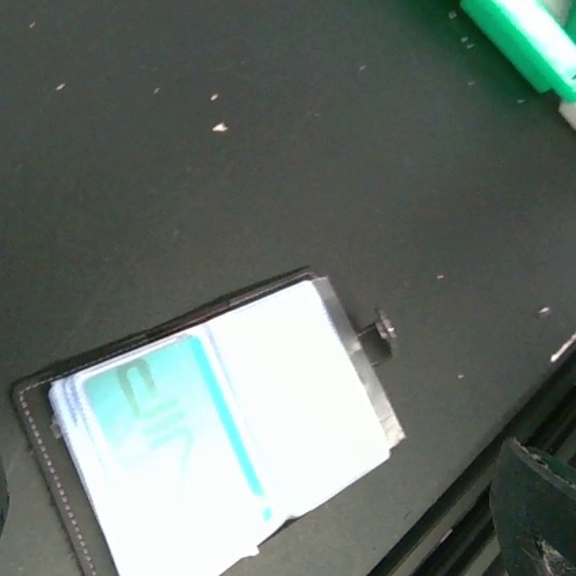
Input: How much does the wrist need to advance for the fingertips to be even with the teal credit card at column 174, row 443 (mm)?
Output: Roughly 92 millimeters ahead of the tips.
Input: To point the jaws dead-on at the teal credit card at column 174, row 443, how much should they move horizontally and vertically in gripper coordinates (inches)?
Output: To center the teal credit card at column 174, row 443 on the tool axis, the gripper moves 1.2 inches to the left and 3.0 inches down.
